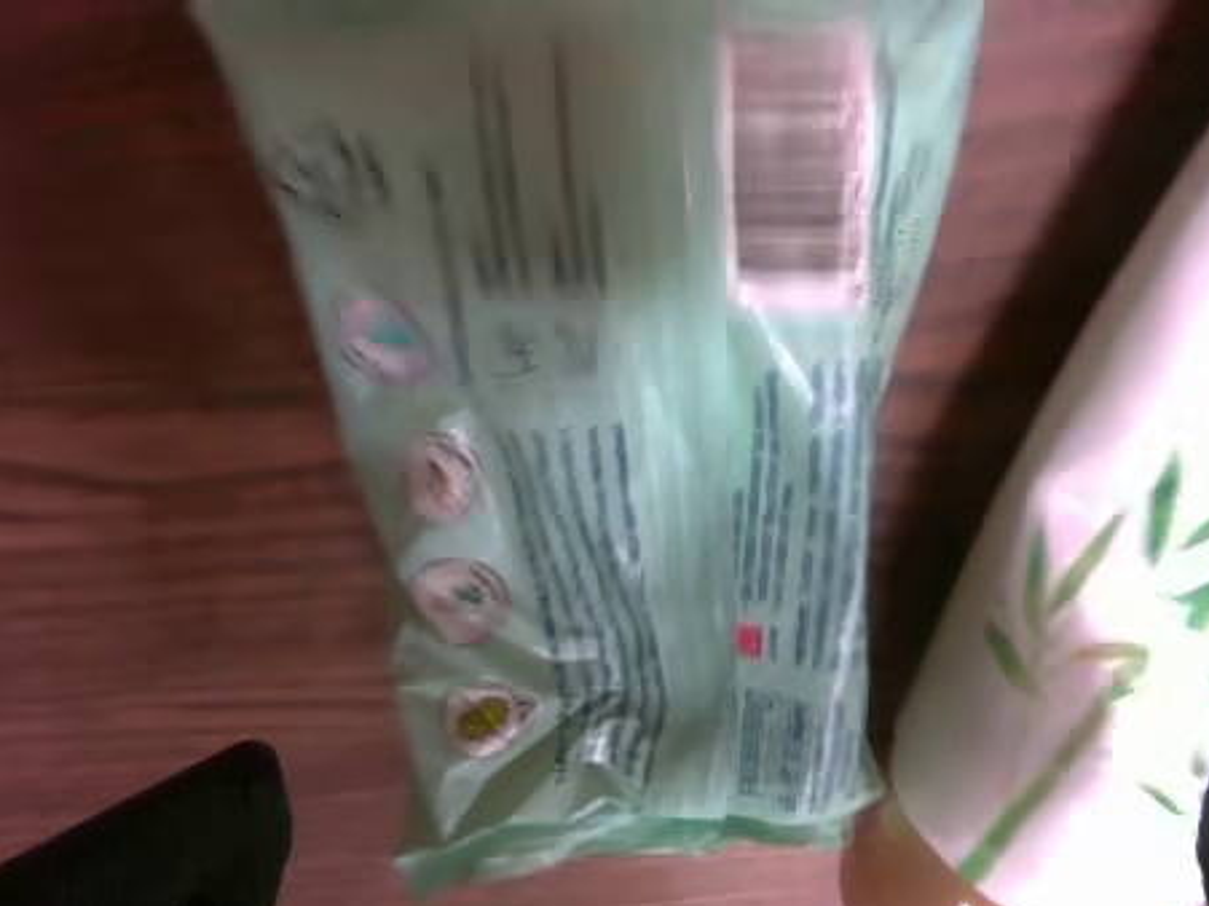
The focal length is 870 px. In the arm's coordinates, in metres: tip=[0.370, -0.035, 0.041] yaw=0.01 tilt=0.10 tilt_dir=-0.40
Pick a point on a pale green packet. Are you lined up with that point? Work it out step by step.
Pale green packet: pixel (633, 459)
Spot straight below the gripper: (707, 660)
Gap right in the image ≈ -0.009 m
Gap up in the image ≈ 0.028 m
Image right, in the arm's axes = (cos(yaw), sin(yaw)) = (cos(0.01), sin(0.01)) = (1.000, 0.010)
Image up, in the arm's axes = (-sin(yaw), cos(yaw)) = (-0.010, 1.000)
Move = gap right × image right + gap up × image up = -0.009 × (1.000, 0.010) + 0.028 × (-0.010, 1.000) = (-0.009, 0.028) m
Target = tip + move = (0.370, -0.035) + (-0.009, 0.028) = (0.361, -0.007) m
Length of the move = √((-0.009)² + 0.028²) = 0.029 m
Lined up (within 0.02 m)? 0.029 ≥ 0.02, so no
